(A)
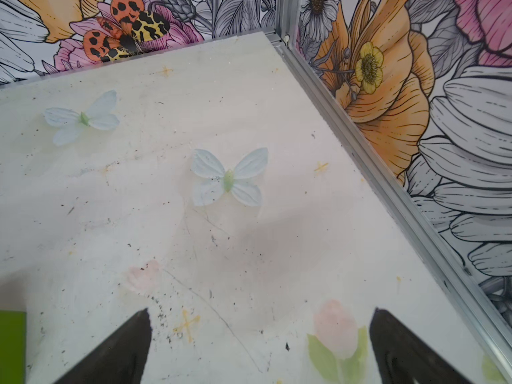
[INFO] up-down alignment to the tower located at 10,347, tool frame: Down: 4.1 inches
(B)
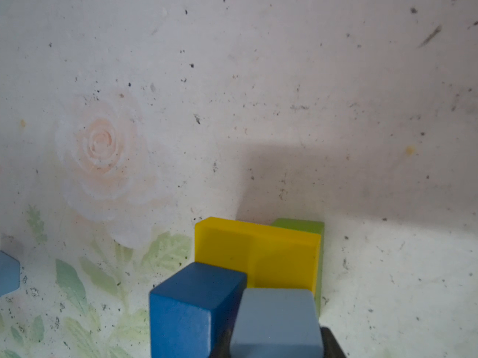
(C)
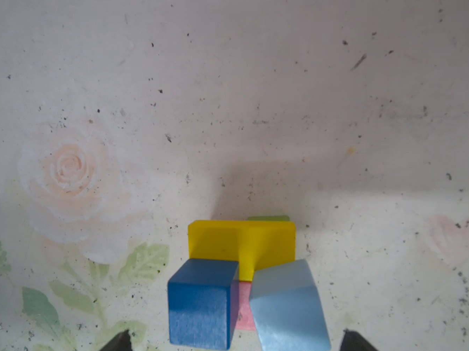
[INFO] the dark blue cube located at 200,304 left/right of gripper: Left
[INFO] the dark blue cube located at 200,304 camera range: 4.2 inches
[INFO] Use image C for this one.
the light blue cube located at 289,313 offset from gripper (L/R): Right: 0.9 inches
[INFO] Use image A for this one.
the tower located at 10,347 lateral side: Left
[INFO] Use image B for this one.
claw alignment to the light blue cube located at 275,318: Right: 0.0 inches, up: 0.7 inches
